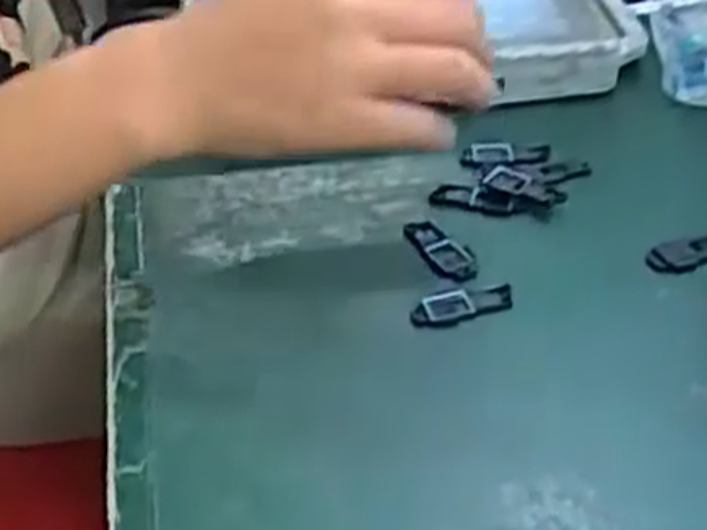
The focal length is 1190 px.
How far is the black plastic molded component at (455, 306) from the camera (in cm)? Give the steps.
Edges: (409, 317), (511, 294)
Actual size ≈ 4.0 cm
Apparent size = √((511 - 409)² + (317 - 294)²) = 105 px
Distance from the camera = focal length · actual size / apparent size = 1190 · 4.0 / 105 = 45.3 cm
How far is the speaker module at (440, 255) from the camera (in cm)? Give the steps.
Edges: (403, 227), (475, 277)
Actual size ≈ 3.6 cm
Apparent size = √((475 - 403)² + (277 - 227)²) = 88 px
Distance from the camera = focal length · actual size / apparent size = 1190 · 3.6 / 88 = 48.7 cm
